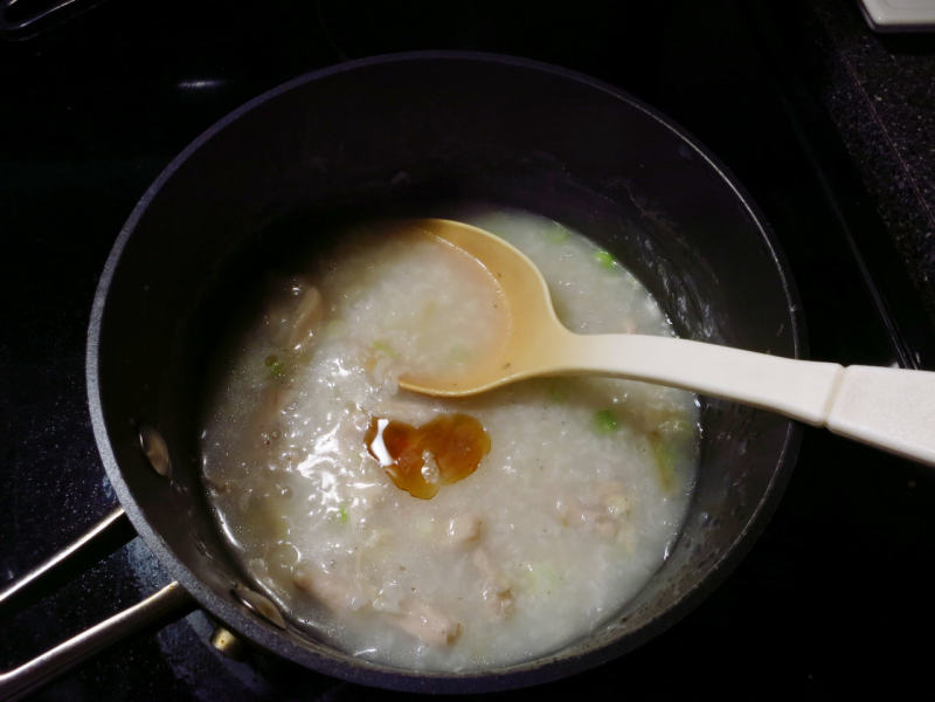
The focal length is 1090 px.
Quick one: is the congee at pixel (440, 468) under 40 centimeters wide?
yes
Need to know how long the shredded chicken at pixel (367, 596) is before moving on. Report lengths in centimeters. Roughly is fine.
5 centimeters.
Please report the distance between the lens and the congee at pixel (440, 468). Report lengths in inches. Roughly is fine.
Roughly 13 inches from the viewpoint.
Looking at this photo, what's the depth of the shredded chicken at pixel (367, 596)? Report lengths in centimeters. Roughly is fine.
That's 32 centimeters.
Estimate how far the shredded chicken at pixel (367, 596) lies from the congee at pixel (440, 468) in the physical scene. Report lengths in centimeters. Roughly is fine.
Somewhere around 5 centimeters.
